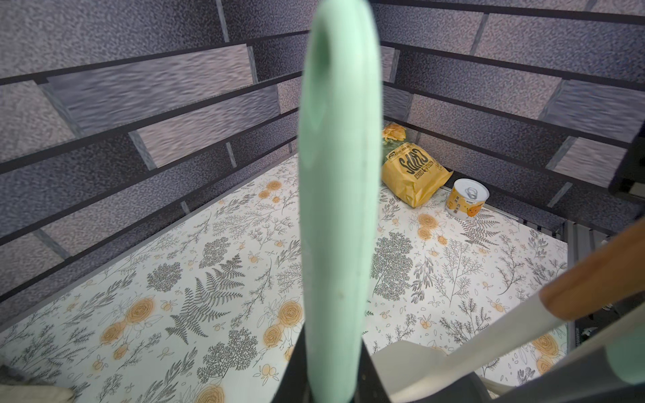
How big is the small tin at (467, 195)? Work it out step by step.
True size ≈ 9.2 cm
Edge pixels: (457, 217), (475, 181)
Size in the image = √((475 − 457)² + (217 − 181)²) = 40 px
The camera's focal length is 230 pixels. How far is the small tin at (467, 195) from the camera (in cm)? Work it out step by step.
Distance from the camera = focal length × true size ÷ size in the image = 230 × 9.2 ÷ 40 = 52.9 cm
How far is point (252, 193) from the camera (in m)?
0.59
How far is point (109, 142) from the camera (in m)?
0.40
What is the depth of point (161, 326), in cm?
36.5
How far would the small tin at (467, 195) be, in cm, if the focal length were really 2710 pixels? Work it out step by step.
Distance from the camera = focal length × true size ÷ size in the image = 2710 × 9.2 ÷ 40 = 623.3 cm
